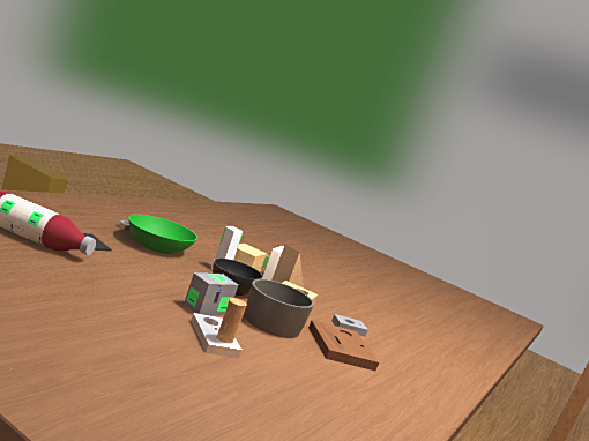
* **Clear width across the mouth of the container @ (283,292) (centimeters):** 10.6
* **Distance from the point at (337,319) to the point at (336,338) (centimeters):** 11.1
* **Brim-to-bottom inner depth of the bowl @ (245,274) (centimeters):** 4.1
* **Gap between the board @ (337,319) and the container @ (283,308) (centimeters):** 10.4
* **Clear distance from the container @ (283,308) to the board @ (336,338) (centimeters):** 2.4
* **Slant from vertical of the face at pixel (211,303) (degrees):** 0
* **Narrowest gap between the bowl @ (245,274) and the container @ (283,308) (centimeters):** 3.7
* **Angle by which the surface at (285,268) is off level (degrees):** 90
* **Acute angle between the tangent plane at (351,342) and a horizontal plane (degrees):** 1
